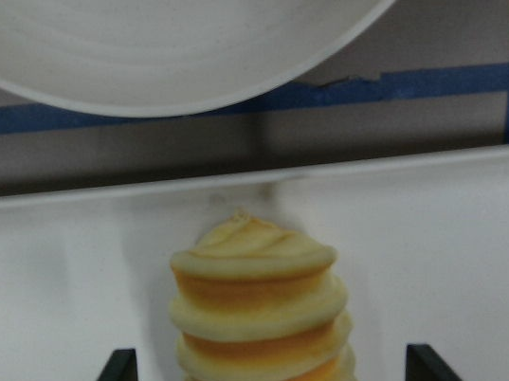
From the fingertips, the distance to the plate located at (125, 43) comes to 0.119 m.
